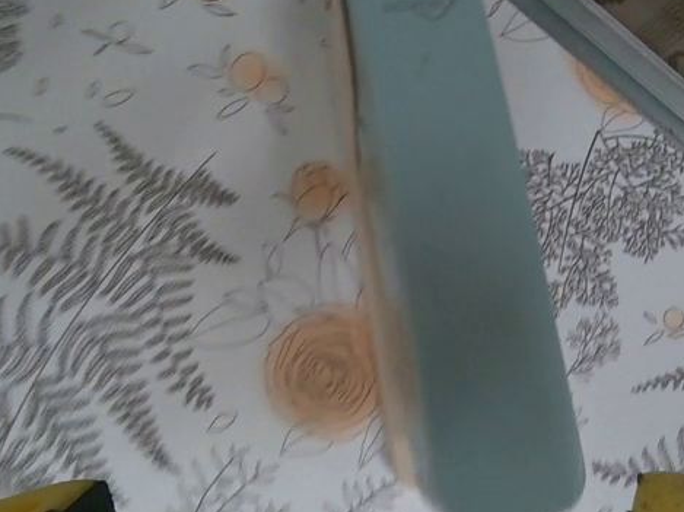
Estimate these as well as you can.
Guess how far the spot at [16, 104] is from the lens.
around 0.182 metres
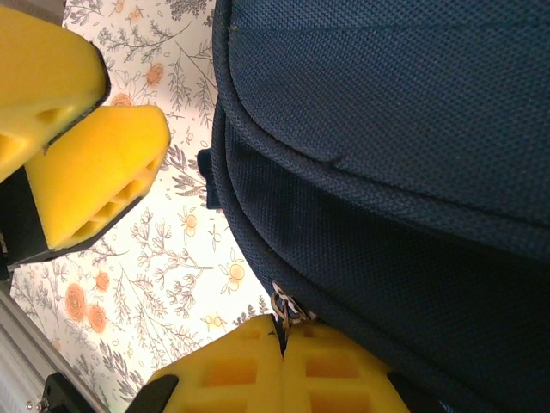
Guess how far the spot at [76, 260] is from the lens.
around 0.351 metres
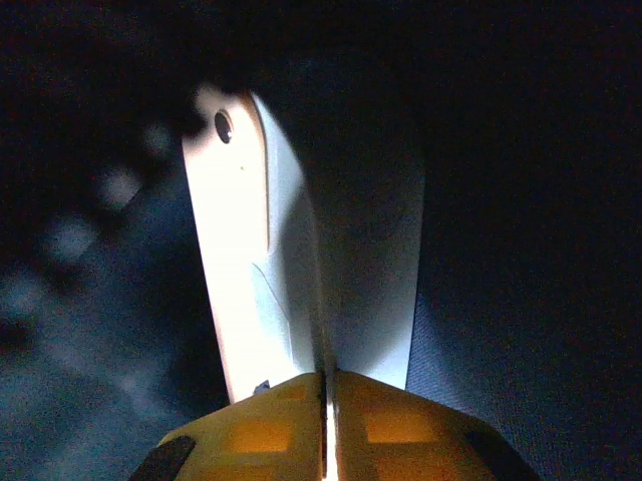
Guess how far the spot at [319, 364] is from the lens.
around 0.103 metres
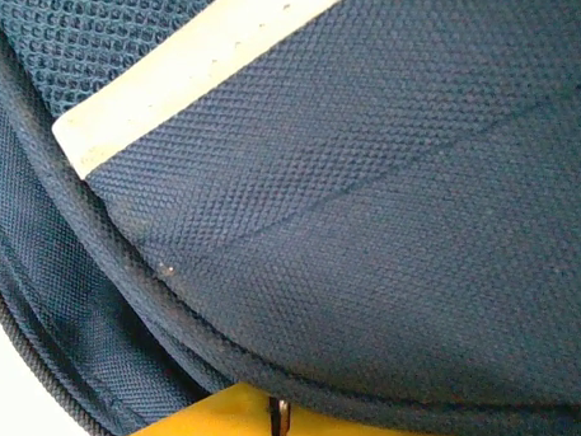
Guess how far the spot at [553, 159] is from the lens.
around 0.064 metres
